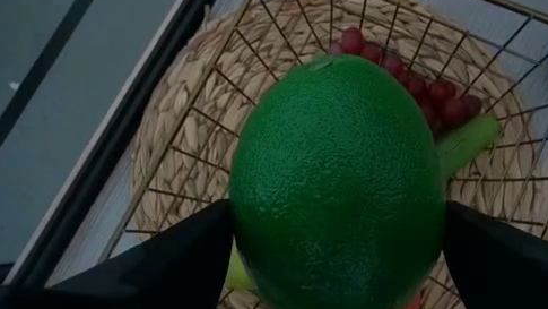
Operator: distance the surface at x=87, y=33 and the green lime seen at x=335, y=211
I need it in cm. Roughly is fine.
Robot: Best guess: 158 centimeters.
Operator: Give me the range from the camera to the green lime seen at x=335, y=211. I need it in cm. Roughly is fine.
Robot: 9 centimeters.
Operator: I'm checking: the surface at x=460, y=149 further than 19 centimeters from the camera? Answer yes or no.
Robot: Yes.
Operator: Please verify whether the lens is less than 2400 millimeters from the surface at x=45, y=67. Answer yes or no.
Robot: Yes.
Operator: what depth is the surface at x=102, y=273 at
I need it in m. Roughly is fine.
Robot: The surface at x=102, y=273 sits about 0.07 meters away.
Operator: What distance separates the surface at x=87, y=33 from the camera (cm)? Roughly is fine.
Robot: I'd estimate 142 centimeters.
